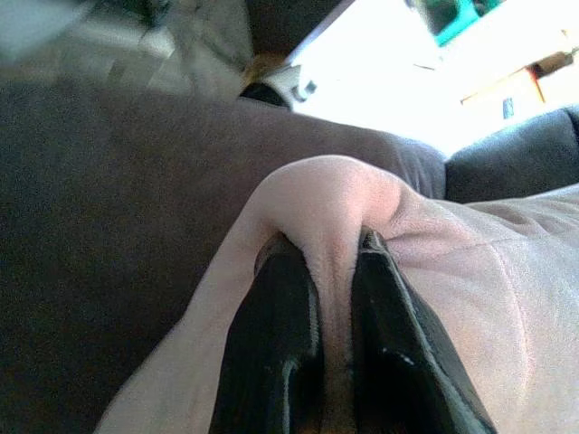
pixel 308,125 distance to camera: 383 millimetres
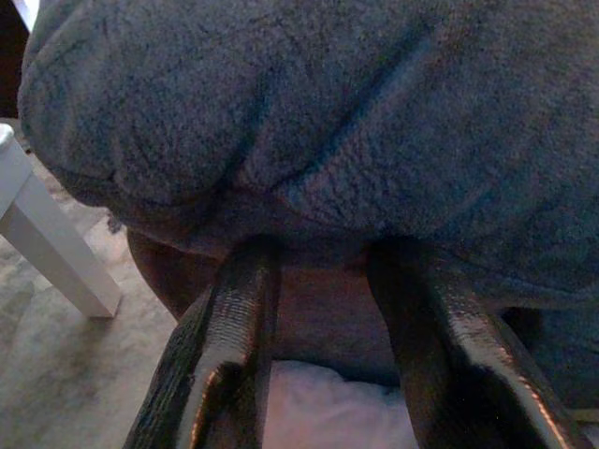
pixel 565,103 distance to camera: 75 millimetres
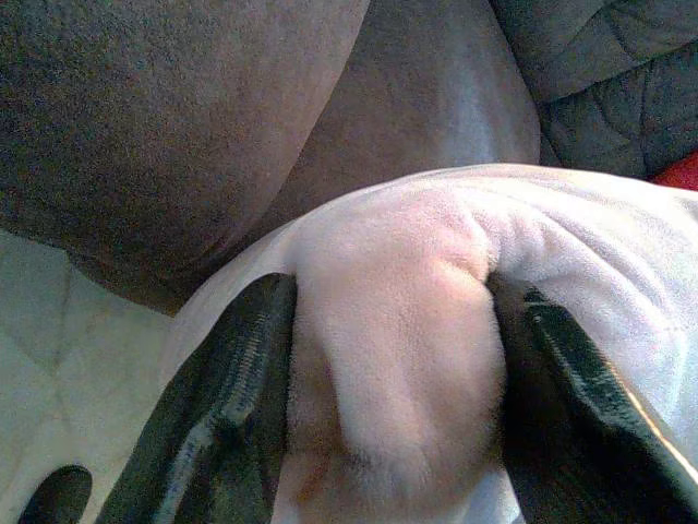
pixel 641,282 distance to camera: 97 millimetres
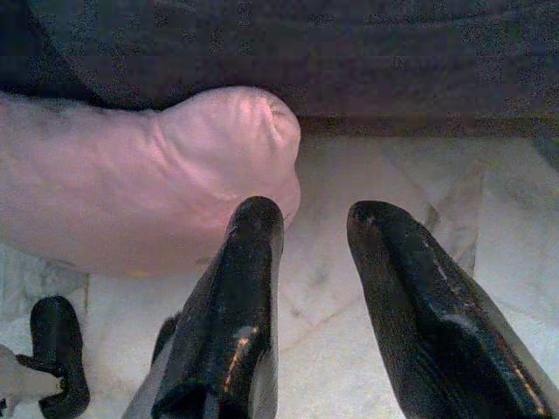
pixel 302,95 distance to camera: 358 millimetres
